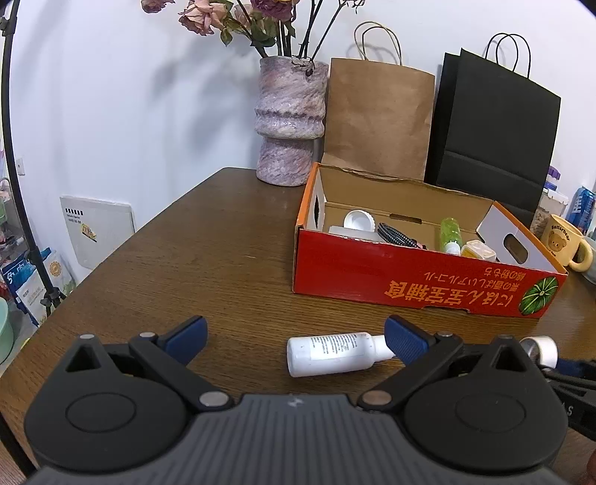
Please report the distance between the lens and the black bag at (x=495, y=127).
approx. 37.5 cm
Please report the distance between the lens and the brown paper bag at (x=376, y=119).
approx. 46.5 cm
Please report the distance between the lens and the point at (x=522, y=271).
approx. 21.4 cm
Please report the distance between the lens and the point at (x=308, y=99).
approx. 42.7 cm
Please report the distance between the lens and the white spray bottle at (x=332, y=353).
approx. 17.7 cm
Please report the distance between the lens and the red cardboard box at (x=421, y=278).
approx. 23.5 cm
